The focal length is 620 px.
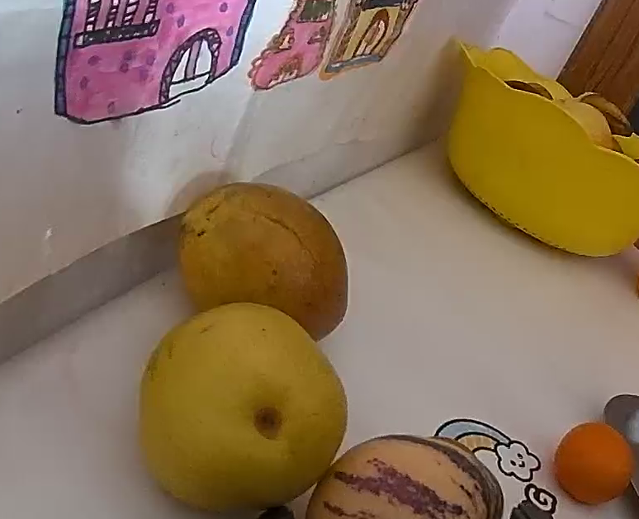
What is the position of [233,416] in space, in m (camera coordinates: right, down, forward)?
(-0.018, 0.032, 0.123)

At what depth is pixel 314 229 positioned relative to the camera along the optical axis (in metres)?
0.195

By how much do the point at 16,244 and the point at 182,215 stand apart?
76 millimetres

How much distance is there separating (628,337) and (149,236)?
0.962 feet

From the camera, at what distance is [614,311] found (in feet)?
1.202

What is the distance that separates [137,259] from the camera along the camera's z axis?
0.642 feet

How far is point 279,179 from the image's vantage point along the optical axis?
0.886 feet

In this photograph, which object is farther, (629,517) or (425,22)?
(425,22)

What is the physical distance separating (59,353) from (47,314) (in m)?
0.012

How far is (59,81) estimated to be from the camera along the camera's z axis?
128 mm

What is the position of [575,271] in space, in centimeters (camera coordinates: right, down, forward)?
(17.4, 0.4, 39.4)

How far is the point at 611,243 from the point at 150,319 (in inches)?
12.75

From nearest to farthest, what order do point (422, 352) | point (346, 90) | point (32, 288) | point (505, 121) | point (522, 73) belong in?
1. point (32, 288)
2. point (422, 352)
3. point (346, 90)
4. point (505, 121)
5. point (522, 73)

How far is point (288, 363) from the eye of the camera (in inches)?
5.21

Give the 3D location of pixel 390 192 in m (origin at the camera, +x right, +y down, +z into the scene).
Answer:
(0.042, -0.041, 0.373)

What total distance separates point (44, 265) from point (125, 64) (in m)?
0.054

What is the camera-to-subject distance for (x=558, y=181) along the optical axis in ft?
1.167

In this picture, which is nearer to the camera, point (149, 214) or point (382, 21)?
point (149, 214)

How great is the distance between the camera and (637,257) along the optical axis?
0.485m

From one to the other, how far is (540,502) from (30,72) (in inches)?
8.13

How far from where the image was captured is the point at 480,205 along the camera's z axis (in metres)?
0.419

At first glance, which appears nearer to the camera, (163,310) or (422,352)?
(163,310)

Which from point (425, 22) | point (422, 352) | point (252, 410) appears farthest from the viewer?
point (425, 22)
